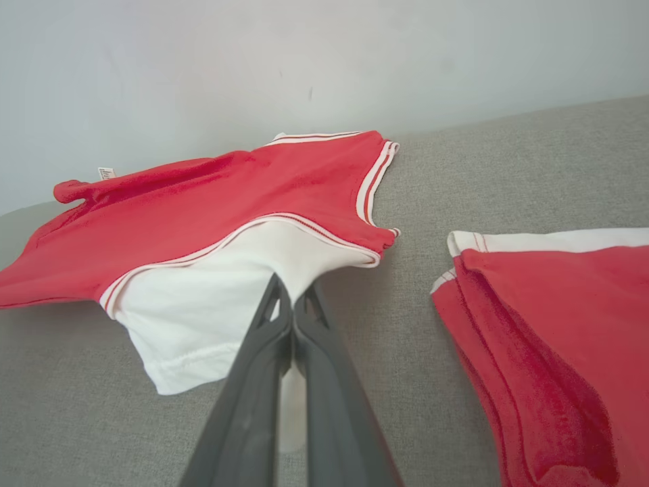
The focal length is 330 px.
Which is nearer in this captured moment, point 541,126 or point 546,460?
point 546,460

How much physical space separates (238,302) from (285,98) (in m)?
0.412

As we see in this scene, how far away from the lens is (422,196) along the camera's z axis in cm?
28.6

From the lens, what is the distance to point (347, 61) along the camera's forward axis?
0.434m

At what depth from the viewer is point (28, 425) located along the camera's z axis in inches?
9.22

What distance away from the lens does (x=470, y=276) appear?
0.619ft

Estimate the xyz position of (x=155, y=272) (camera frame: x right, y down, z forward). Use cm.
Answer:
(-8.2, 1.4, 15.6)

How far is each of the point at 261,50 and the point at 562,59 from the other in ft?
1.240

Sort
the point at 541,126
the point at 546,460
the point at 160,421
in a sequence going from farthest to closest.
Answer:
the point at 541,126
the point at 160,421
the point at 546,460

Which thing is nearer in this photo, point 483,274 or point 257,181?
point 483,274

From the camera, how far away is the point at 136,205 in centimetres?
37.4

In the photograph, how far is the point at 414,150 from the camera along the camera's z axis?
0.336 meters

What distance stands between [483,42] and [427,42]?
66mm

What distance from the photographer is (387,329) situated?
21.5cm

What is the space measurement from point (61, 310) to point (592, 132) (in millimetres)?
517

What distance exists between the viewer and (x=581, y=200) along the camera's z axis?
24.9 cm

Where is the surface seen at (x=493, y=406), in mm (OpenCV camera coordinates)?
(68, 66, 136)

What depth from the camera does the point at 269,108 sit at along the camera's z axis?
493mm

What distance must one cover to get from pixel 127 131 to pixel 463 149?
0.528 m

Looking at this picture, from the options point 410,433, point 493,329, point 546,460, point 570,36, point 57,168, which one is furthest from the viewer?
point 57,168

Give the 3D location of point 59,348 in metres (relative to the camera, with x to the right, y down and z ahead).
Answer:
(-0.230, 0.091, 0.270)

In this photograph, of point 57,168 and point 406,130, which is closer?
point 406,130

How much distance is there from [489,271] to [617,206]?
0.474ft
